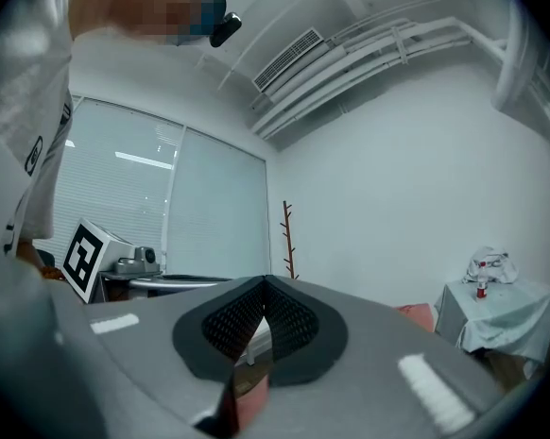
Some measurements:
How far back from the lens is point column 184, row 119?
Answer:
I'd say 119.6 centimeters.
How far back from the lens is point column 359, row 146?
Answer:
I'd say 139.3 centimeters.
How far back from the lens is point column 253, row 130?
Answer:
I'd say 188.7 centimeters.
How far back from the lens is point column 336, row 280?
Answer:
I'd say 148.7 centimeters.
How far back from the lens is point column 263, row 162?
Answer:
I'd say 198.5 centimeters.
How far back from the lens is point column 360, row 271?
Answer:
I'd say 132.7 centimeters.
